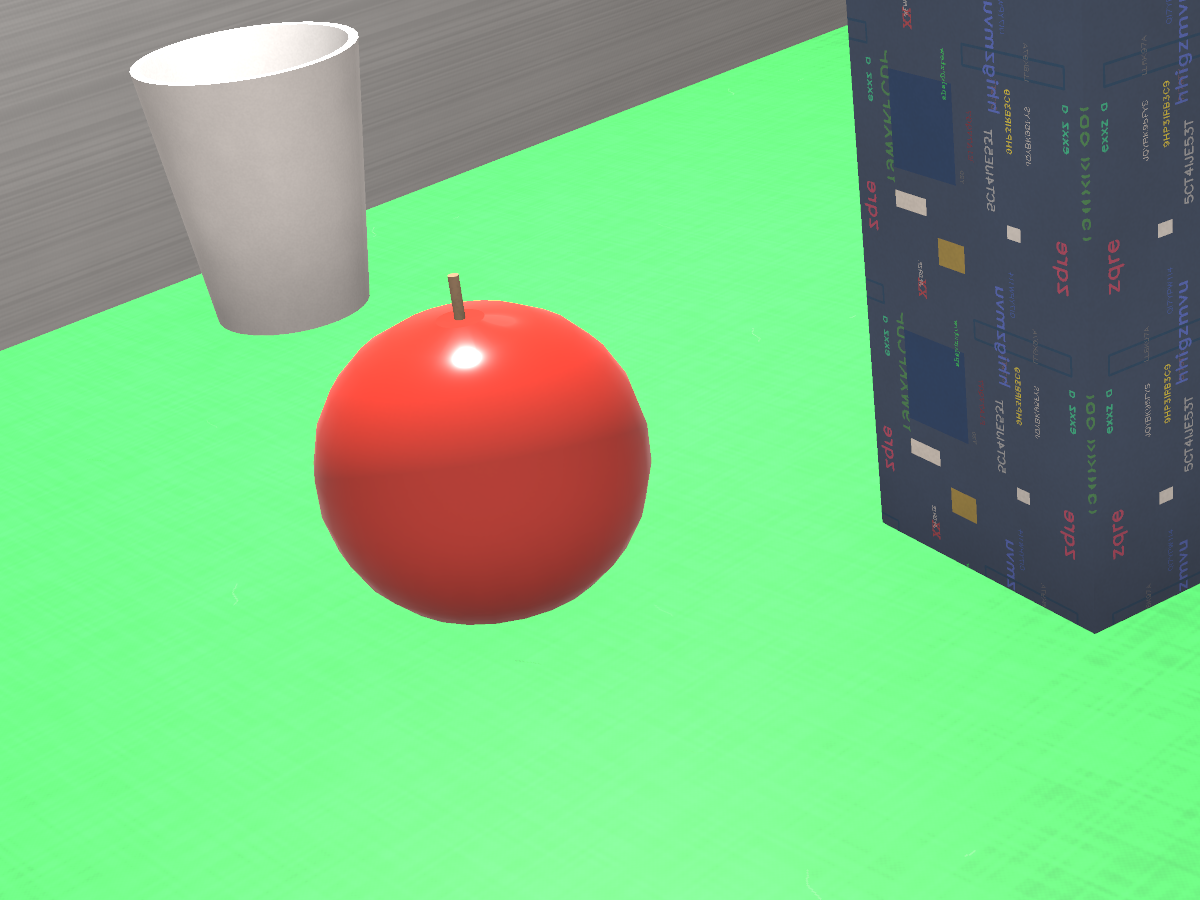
From where the camera stands, is point <590, 501> or the cup at <266, 168> closer?
point <590, 501>
Can you tell how far point <751, 676> is from the camera? I need it in meters.
0.438
Along the viewing direction, how far away is point <1152, 98>? I need it in meters.
0.396
